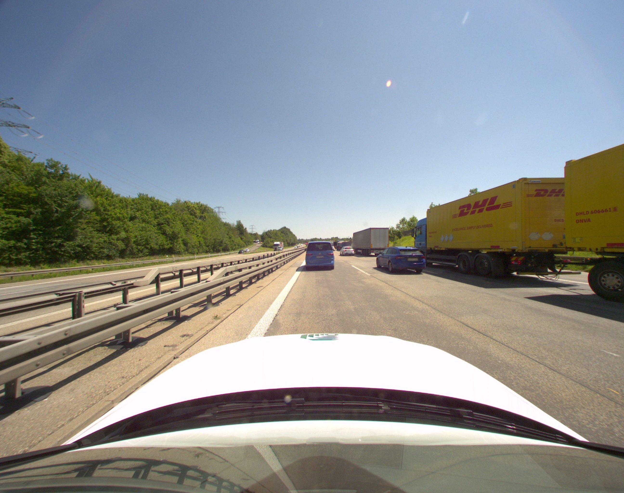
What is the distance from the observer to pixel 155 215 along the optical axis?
45513mm

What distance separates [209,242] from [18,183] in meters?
51.2

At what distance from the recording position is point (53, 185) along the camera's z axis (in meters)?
24.4

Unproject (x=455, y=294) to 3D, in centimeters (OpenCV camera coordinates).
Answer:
(421, 147, 707)

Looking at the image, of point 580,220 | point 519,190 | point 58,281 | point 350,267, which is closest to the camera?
point 580,220

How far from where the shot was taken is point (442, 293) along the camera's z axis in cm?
722

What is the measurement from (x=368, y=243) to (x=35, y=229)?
35889 mm

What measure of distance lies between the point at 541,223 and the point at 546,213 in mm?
407

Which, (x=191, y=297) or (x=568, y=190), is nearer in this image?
(x=191, y=297)

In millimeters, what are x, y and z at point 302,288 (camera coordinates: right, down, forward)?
(-509, 1554, 8468)

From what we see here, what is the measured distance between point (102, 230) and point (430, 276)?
132 ft

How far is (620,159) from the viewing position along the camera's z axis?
589 cm

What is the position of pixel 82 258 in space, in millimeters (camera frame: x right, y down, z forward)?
(-28027, 1585, 27936)

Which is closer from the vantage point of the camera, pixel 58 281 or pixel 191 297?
pixel 191 297

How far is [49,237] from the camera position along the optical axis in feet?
77.5

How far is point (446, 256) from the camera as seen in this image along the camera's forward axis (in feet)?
45.7

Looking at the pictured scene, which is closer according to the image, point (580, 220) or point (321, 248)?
point (580, 220)

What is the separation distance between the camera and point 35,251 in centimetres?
2308

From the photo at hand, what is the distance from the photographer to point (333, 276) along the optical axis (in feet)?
37.4

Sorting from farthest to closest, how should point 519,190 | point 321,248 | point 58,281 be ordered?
point 58,281 > point 321,248 > point 519,190

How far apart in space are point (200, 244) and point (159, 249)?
66.0 ft

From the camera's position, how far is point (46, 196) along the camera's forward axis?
24364 mm

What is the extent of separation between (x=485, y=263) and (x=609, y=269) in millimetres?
4592
